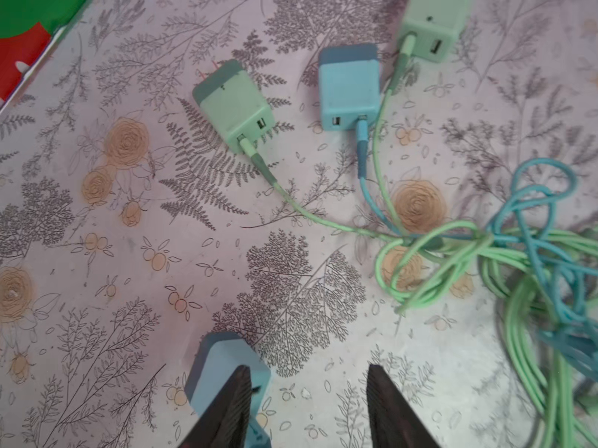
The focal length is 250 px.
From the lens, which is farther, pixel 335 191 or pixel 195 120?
pixel 195 120

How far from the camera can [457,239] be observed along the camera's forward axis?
14.1 centimetres

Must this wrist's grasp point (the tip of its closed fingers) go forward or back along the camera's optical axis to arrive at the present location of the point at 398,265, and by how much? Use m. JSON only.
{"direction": "forward", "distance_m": 0.051}

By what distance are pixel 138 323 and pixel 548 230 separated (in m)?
0.287

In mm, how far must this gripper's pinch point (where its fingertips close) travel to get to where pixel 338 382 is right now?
92

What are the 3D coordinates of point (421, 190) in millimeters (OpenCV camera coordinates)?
(89, -22, 179)

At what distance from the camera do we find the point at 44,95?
240 millimetres

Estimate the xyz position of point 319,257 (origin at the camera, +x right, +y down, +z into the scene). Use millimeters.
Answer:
(15, 23, 182)

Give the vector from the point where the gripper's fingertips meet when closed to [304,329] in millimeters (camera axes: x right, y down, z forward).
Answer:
(0, 16, 84)

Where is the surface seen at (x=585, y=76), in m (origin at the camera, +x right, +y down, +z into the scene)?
(0.205, -0.098, 0.174)

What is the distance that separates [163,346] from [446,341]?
0.663ft

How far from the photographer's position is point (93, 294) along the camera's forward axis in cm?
20.4

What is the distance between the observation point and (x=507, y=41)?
7.35 inches

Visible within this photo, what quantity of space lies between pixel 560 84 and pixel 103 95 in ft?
1.184

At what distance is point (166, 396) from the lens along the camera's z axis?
0.183 m

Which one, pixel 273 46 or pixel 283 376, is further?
pixel 273 46

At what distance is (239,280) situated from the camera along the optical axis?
18.8cm

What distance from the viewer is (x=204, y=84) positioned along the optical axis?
0.186 m

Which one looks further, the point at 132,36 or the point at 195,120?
the point at 132,36

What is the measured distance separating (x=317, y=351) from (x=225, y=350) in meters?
0.062

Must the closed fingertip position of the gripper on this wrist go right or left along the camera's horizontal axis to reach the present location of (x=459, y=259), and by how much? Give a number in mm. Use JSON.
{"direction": "right", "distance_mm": 86}

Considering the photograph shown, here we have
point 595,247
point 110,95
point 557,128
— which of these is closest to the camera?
point 595,247

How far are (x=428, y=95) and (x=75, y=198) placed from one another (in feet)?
0.963

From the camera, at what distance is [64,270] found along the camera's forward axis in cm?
21.0

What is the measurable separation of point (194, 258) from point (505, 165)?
236 millimetres

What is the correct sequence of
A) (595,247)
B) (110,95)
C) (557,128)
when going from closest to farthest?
(595,247)
(557,128)
(110,95)

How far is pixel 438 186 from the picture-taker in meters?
0.177
